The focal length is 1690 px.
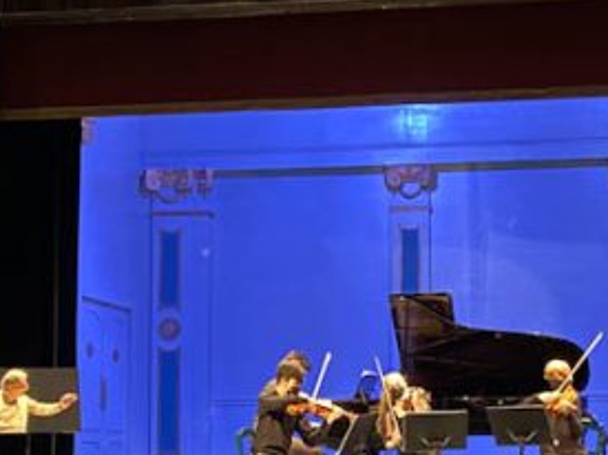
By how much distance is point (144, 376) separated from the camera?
14.6 meters

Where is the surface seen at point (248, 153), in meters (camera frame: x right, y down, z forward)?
(-0.48, -0.64, 14.74)

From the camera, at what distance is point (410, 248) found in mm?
14479

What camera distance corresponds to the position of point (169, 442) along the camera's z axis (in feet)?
47.6

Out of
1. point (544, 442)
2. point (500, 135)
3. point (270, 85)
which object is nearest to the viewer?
point (544, 442)

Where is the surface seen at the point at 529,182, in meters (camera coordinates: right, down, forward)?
(1.92, -0.39, 14.34)

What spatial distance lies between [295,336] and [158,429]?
142 centimetres

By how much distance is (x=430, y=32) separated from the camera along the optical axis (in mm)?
10256

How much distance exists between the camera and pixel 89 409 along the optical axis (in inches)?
532

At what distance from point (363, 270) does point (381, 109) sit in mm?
1392

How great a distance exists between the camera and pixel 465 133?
46.9 feet

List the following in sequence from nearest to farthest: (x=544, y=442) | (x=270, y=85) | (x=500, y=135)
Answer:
(x=544, y=442) < (x=270, y=85) < (x=500, y=135)

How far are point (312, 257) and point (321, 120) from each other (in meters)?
1.19

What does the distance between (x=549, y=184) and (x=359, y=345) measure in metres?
2.12

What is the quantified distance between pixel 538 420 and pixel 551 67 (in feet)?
8.27

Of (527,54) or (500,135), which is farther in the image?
(500,135)

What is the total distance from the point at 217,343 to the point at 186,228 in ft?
3.37

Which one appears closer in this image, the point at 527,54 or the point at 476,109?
the point at 527,54

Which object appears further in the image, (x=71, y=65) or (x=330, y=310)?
(x=330, y=310)

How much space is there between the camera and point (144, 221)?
581 inches

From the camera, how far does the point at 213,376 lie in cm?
1459

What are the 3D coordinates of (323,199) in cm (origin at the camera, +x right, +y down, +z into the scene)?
(17, -24, 1470)

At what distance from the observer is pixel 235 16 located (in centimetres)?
1053
